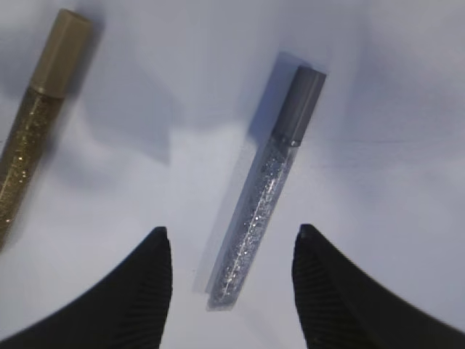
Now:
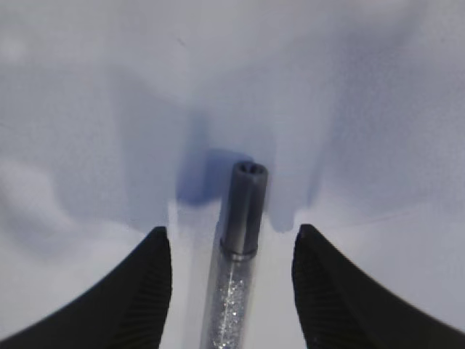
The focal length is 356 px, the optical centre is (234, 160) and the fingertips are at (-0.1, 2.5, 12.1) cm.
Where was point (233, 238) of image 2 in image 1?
[286, 123]
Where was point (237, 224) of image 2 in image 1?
[292, 110]
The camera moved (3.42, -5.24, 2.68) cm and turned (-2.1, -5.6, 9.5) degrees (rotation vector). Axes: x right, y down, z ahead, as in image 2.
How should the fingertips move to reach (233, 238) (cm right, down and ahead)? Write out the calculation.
In image 1: (286, 123)
Lens distortion: small
Without the rotation = (286, 123) rotated by (2.1, 5.6, -9.5) degrees = (314, 98)
Disparity in y = 98 − 238 = -140 px
Pixels from centre = 98 − 160 = -62 px
Depth = (focal length × move down − pixels from centre × move ahead) ÷ disparity = (356 × (-5.24) − (-62) × 2.68) ÷ (-140) = (-1865.44 − (-166.16)) ÷ (-140) = -1699.28 ÷ (-140) = 12.1 cm
Right of the camera = (x − centre x) × depth ÷ focal length = (233 − 234) × 12.1 ÷ 356 = 0.0 cm
Down from the camera = (y − centre y) × depth ÷ focal length = (238 − 160) × 12.1 ÷ 356 = 2.7 cm
From the fingertips = (right, down, depth) − fingertips = (0.0, 2.7, 12.1) − (-0.1, 2.5, 12.1) = (0.1, 0.2, 0.0) cm
If I closed now, would that point be between the fingertips? yes
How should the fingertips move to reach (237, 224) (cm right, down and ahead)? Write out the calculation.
In image 1: (292, 110)
Lens distortion: small
Without the rotation = (292, 110) rotated by (2.1, 5.6, -9.5) degrees = (318, 83)
Disparity in y = 83 − 224 = -141 px
Pixels from centre = 83 − 160 = -77 px
Depth = (focal length × move down − pixels from centre × move ahead) ÷ disparity = (356 × (-5.24) − (-77) × 2.68) ÷ (-141) = (-1865.44 − (-206.36)) ÷ (-141) = -1659.08 ÷ (-141) = 11.8 cm
Right of the camera = (x − centre x) × depth ÷ focal length = (237 − 234) × 11.8 ÷ 356 = 0.1 cm
Down from the camera = (y − centre y) × depth ÷ focal length = (224 − 160) × 11.8 ÷ 356 = 2.1 cm
From the fingertips = (right, down, depth) − fingertips = (0.1, 2.1, 11.8) − (-0.1, 2.5, 12.1) = (0.2, -0.4, -0.3) cm
If I closed now, would that point be between the fingertips? yes
